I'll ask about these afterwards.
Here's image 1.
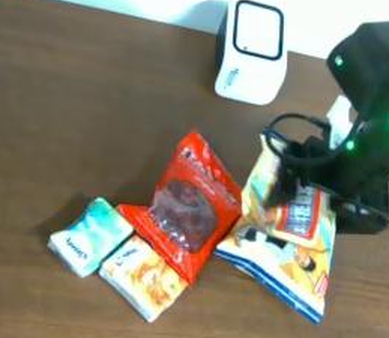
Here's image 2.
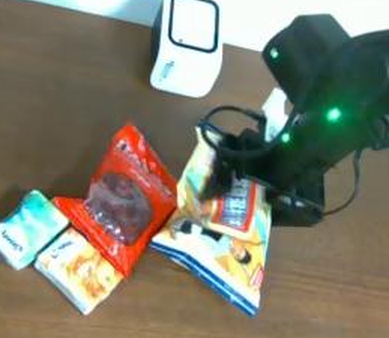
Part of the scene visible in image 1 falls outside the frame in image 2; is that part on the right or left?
left

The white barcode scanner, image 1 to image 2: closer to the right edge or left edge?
left edge

